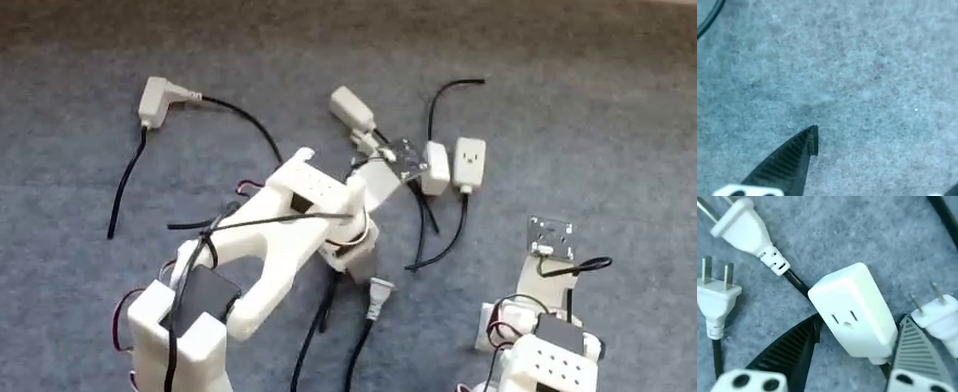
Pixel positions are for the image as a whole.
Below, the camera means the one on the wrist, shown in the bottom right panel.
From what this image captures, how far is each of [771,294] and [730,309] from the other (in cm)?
2.5

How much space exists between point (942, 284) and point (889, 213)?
1.93 inches

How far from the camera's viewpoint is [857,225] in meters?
0.091

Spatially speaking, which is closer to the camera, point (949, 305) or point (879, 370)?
point (949, 305)

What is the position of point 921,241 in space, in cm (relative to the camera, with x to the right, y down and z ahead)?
(4.7, -2.6, 9.3)

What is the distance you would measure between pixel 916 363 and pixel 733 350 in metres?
0.113

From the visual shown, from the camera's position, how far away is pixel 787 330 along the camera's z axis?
118 mm

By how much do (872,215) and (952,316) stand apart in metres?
0.067

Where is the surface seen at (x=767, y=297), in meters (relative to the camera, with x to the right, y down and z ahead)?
(-0.035, 0.002, 0.109)

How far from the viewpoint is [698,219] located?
92 mm

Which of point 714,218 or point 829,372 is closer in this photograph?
point 714,218

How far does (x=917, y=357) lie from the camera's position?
0.084 metres

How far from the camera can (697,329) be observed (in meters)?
0.120

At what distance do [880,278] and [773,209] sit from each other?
0.065 meters

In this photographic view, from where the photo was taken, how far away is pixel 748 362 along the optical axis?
0.130m

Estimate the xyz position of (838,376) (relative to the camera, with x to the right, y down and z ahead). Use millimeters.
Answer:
(8, 59, 133)

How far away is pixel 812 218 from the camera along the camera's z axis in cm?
9.0

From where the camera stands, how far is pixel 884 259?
97 mm

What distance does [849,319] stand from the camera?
0.089 m

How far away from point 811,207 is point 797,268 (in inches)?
1.24
